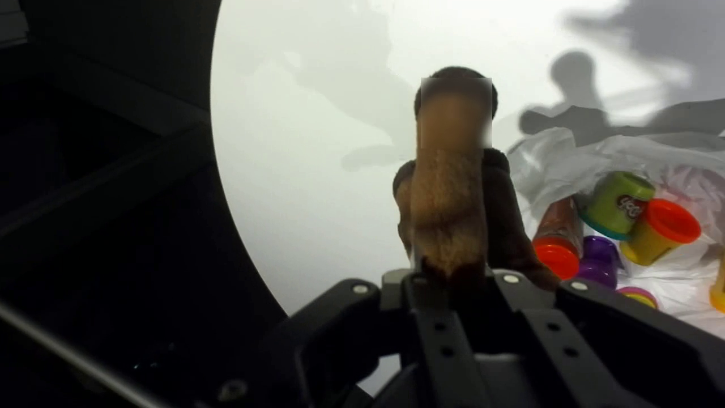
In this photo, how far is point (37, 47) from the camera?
1852 millimetres

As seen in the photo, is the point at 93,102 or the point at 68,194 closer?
the point at 68,194

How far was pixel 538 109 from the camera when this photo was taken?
425mm

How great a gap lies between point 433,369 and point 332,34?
1.512 feet

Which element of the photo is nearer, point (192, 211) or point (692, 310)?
point (692, 310)

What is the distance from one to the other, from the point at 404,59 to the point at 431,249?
0.365 meters

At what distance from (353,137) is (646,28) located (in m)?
0.319

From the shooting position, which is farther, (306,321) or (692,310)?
(692,310)

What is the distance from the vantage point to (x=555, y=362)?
85mm

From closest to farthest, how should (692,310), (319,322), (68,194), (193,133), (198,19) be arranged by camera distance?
(319,322), (692,310), (68,194), (198,19), (193,133)

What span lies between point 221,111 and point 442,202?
21.53 inches

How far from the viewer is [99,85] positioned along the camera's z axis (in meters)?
1.802

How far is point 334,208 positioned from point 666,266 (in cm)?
40.9

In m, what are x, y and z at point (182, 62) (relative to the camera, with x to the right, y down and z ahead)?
(-0.670, -0.531, 1.532)

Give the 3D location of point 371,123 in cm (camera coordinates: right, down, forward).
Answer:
(0.8, -10.3, 51.5)

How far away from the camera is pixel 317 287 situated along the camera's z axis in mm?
727

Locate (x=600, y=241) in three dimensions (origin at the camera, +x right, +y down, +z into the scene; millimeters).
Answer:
(258, 38, 455)

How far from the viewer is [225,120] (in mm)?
617

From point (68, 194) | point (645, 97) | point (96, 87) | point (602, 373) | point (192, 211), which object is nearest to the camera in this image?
point (602, 373)

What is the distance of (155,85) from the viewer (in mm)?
1648

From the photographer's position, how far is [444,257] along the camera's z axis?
5.37 inches

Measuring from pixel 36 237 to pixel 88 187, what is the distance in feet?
0.627

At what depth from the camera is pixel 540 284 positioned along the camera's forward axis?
16.1 centimetres
